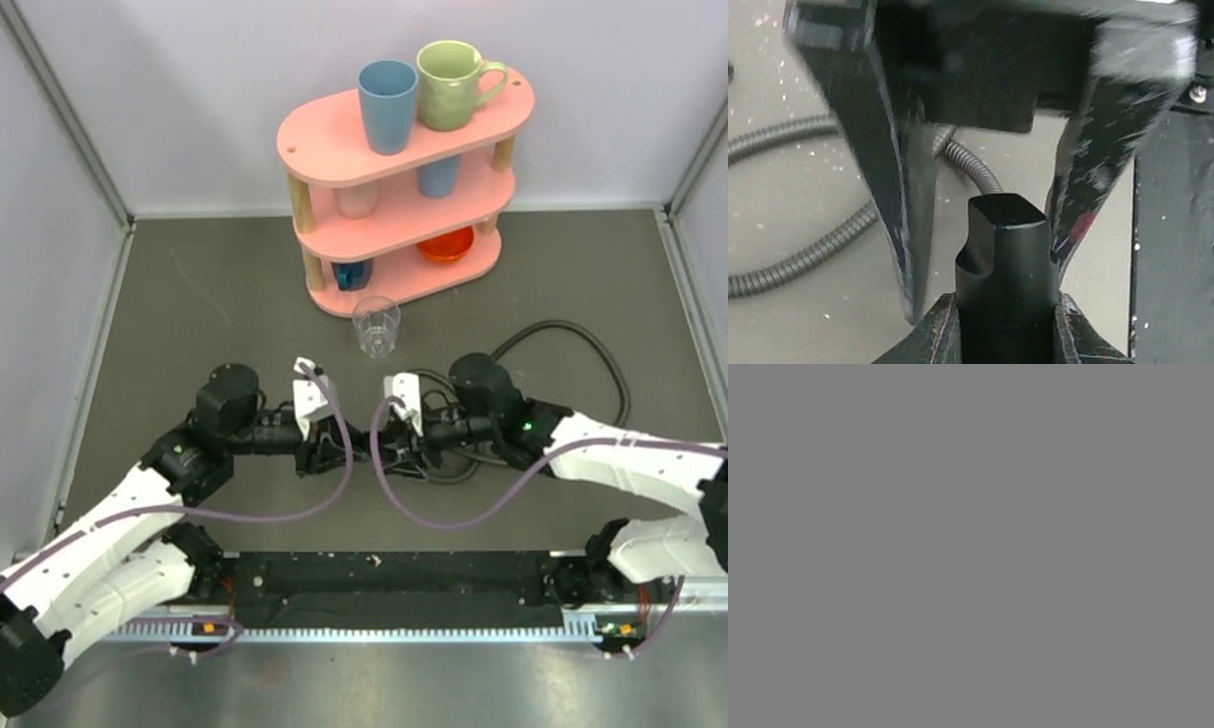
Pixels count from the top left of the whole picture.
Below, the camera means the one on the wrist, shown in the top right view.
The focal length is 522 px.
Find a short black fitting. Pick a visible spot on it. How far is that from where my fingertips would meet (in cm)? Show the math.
Where the fingertips would meet: pixel (1008, 308), depth ≈ 14.9 cm
Short black fitting: pixel (1005, 272), depth ≈ 11.3 cm
Forward = object depth - fingertip depth = 11.3 - 14.9 = -3.6 cm
Right of the fingertips ≈ -0.1 cm
Down from the fingertips ≈ -1.2 cm
Total distance = √(forward² + right² + down²) = √((-3.6)² + (-0.1)² + (-1.2)²) = 3.8 cm
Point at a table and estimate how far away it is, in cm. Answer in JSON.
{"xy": [734, 361], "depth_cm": 30.4}
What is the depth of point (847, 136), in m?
0.150
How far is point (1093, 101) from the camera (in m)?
0.130
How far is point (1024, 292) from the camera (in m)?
0.116
